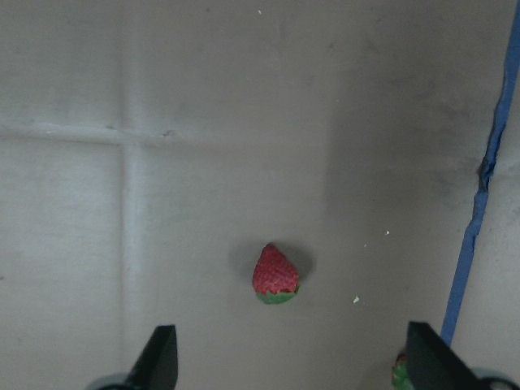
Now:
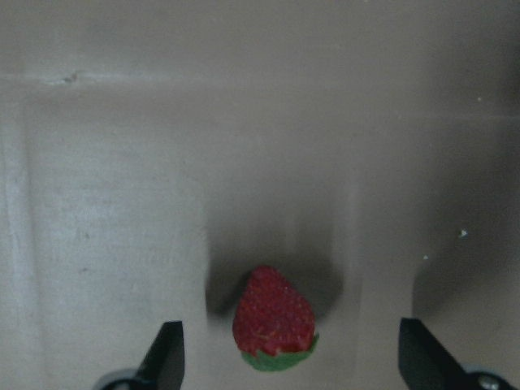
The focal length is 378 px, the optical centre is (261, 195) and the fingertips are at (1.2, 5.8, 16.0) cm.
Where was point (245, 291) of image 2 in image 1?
[259, 258]
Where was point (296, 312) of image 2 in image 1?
[288, 271]
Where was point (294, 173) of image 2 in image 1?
[290, 193]
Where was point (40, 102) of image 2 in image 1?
[148, 147]
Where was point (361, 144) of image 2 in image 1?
[330, 179]
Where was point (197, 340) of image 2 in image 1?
[227, 288]
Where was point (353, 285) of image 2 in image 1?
[321, 260]
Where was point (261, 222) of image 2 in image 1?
[269, 220]
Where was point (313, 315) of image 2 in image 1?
[297, 274]
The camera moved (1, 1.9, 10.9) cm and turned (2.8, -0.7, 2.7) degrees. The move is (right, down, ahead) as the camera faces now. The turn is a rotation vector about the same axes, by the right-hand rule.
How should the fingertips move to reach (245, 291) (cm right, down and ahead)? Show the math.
Match in image 1: (259, 258)
Lens distortion: small
Without the rotation = (259, 258) rotated by (-2.8, 0.7, -2.7) degrees = (267, 277)
Disparity in x = 267 - 245 = 22 px
Pixels from centre = 267 - 261 = 6 px
Depth = (focal length * move right - pixels from centre * move ahead) / disparity = (378 * 1 - 6 * 10.9) / 22 = (378 - 65.4) / 22 = 312.6 / 22 = 14.2 cm
Right of the camera = (x - centre x) * depth / focal length = (245 - 261) * 14.2 / 378 = -0.6 cm
Down from the camera = (y - centre y) * depth / focal length = (291 - 195) * 14.2 / 378 = 3.6 cm
From the fingertips = (right, down, depth) - fingertips = (-0.6, 3.6, 14.2) - (1.2, 5.8, 16.0) = (-1.8, -2.2, -1.8) cm
Would the fingertips close on that exact spot? no
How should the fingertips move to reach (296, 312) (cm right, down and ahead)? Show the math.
Match in image 1: (288, 271)
Lens distortion: small
Without the rotation = (288, 271) rotated by (-2.8, 0.7, -2.7) degrees = (297, 289)
Disparity in y = 289 - 312 = -23 px
Pixels from centre = 289 - 195 = 94 px
Depth = (focal length * move down - pixels from centre * move ahead) / disparity = (378 * 1.9 - 94 * 10.9) / (-23) = (718.2 - 1024.6) / (-23) = -306.4 / (-23) = 13.3 cm
Right of the camera = (x - centre x) * depth / focal length = (296 - 261) * 13.3 / 378 = 1.2 cm
Down from the camera = (y - centre y) * depth / focal length = (312 - 195) * 13.3 / 378 = 4.1 cm
From the fingertips = (right, down, depth) - fingertips = (1.2, 4.1, 13.3) - (1.2, 5.8, 16.0) = (0.0, -1.7, -2.7) cm
Would the fingertips close on that exact spot? no
